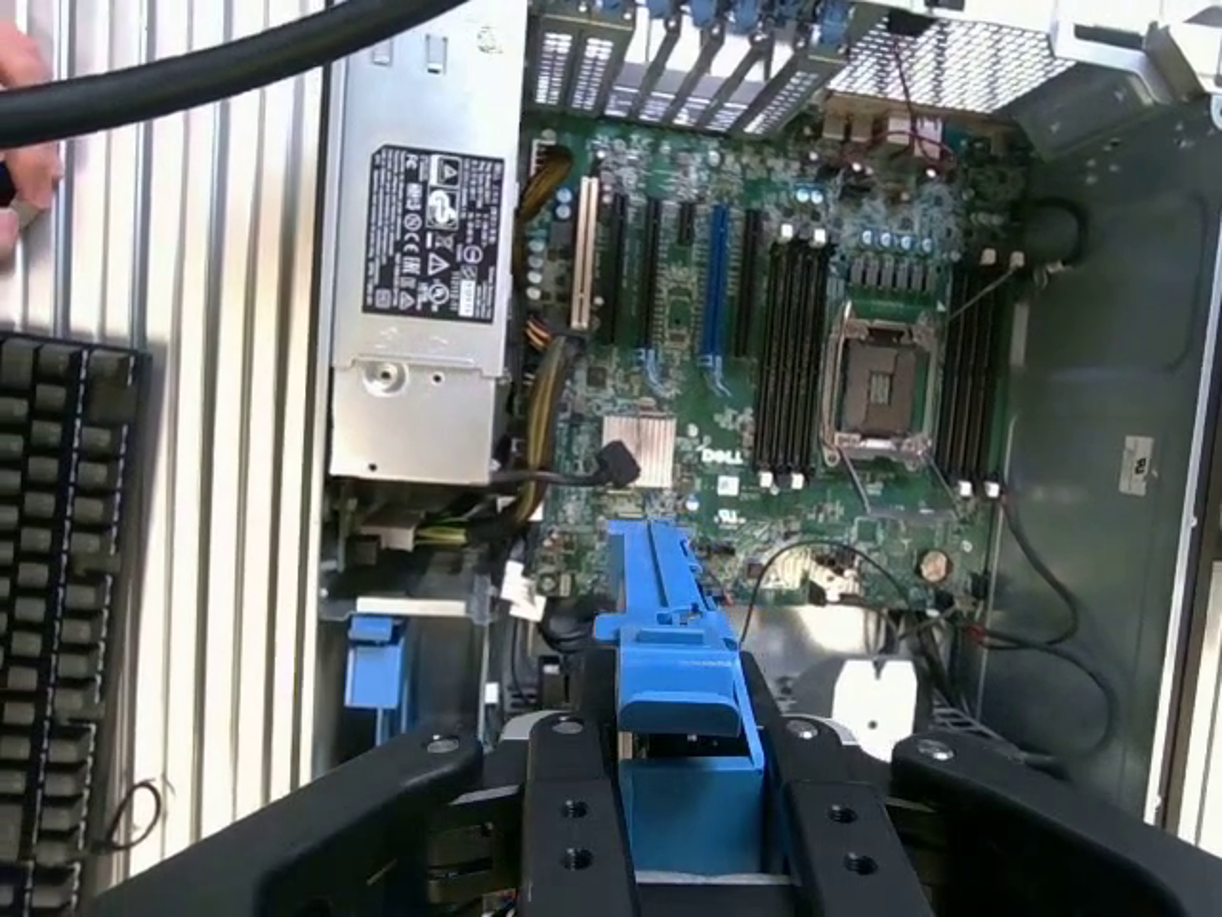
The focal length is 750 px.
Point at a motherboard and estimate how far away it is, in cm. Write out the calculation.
Location: (795, 383)
Edge pixels: (774, 140), (774, 549)
Size in pixels = 549 − 140 = 409 px
Physical size ≈ 25.6 cm
Distance = focal length × physical size ÷ size in pixels = 750 × 25.6 ÷ 409 = 46.9 cm
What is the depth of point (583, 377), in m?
0.456
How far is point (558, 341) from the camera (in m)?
0.375
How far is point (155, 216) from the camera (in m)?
0.434
